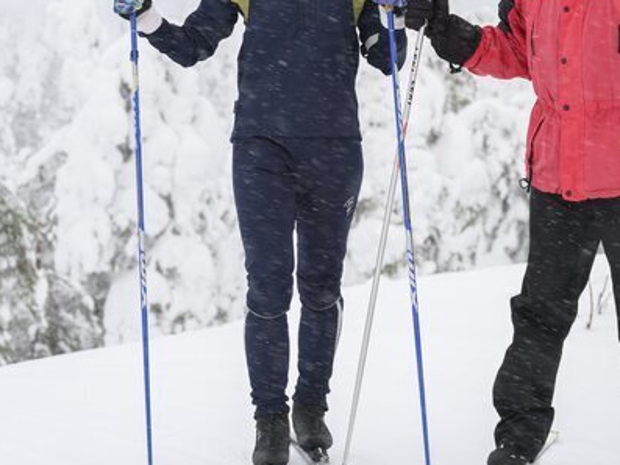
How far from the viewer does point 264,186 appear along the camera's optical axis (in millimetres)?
3748

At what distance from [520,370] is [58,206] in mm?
15985

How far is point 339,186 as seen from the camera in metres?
3.76

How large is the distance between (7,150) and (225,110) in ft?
28.9

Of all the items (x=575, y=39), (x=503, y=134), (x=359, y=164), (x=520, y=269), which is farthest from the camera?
(x=503, y=134)

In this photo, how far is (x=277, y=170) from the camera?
375 centimetres

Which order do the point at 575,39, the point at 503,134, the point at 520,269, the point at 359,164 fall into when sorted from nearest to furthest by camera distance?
1. the point at 575,39
2. the point at 359,164
3. the point at 520,269
4. the point at 503,134

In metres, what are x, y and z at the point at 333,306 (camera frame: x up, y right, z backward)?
(-0.32, 0.11, -4.01)

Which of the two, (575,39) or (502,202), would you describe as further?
(502,202)

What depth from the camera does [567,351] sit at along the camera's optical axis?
17.0 ft

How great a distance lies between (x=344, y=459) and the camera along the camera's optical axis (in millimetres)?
3630

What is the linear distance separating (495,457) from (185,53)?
2116 mm

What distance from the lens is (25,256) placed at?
1495cm

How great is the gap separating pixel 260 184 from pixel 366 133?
38.1 ft

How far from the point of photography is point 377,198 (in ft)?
54.9

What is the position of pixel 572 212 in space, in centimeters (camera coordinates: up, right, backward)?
(7, 103, -340)

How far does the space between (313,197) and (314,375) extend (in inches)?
32.8

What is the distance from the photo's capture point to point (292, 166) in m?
3.78

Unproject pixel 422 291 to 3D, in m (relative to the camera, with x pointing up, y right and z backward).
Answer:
(-0.48, 0.93, -7.36)

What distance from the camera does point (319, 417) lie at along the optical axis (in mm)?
4038

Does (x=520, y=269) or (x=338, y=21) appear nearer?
(x=338, y=21)

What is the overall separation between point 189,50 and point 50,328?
46.8ft

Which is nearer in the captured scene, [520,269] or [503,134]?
[520,269]
